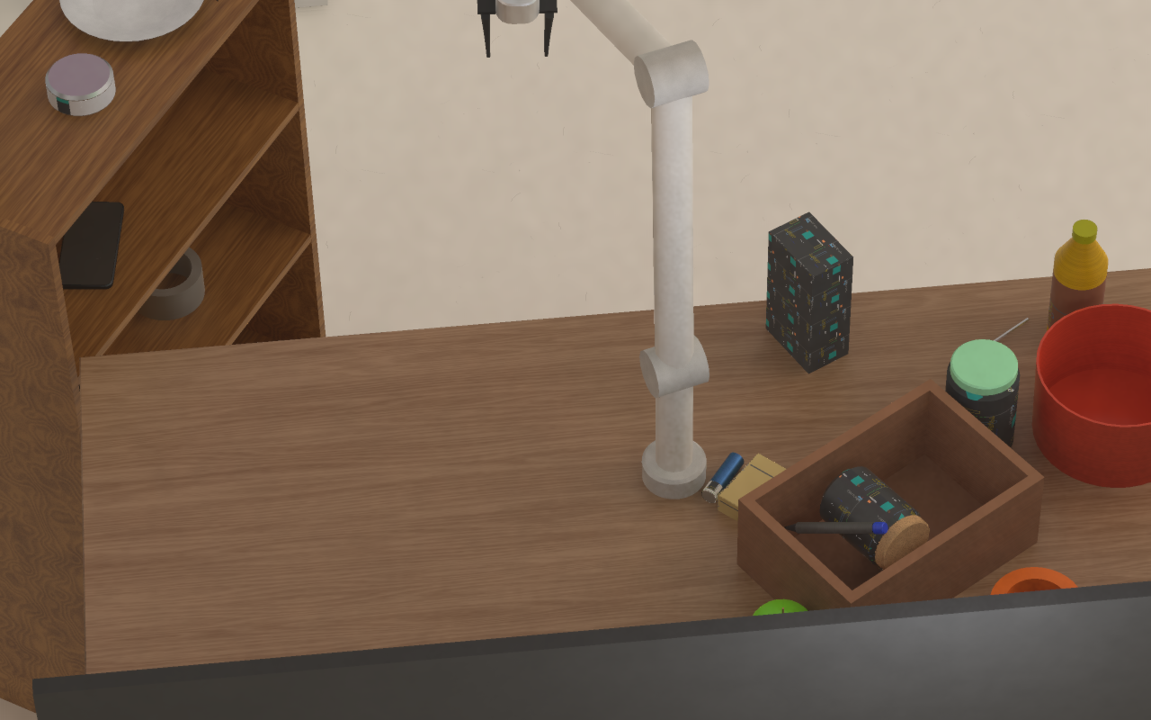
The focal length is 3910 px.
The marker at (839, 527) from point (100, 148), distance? 105 cm
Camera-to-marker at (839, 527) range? 455 cm
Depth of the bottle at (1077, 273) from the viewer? 478 cm
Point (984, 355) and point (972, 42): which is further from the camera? point (972, 42)
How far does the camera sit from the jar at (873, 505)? 455 cm
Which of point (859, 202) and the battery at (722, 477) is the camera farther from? point (859, 202)
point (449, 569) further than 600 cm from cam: nope
